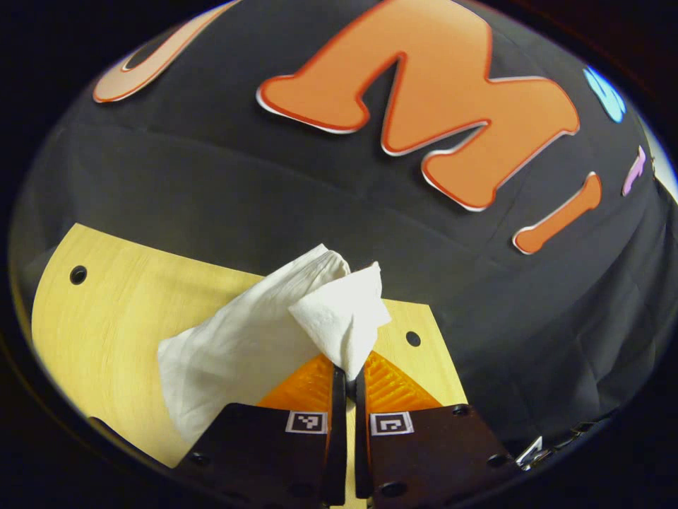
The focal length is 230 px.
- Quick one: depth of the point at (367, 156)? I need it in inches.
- 10.6 inches
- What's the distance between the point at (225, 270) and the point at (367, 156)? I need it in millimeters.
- 417 millimeters
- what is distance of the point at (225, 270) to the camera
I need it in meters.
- 0.485 meters
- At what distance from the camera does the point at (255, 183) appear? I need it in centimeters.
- 29.9 centimeters
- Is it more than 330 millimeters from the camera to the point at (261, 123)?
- no
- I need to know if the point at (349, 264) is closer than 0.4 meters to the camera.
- no
